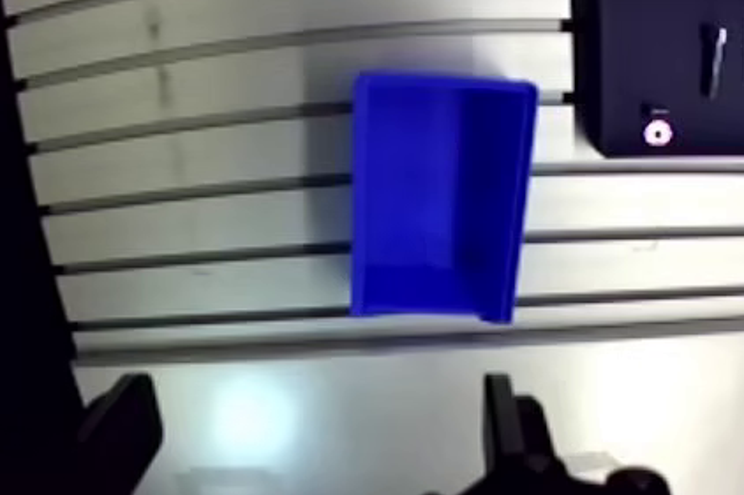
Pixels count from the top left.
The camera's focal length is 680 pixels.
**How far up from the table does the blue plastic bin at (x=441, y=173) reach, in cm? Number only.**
7.0

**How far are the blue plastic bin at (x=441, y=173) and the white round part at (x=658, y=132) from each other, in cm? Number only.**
15.3

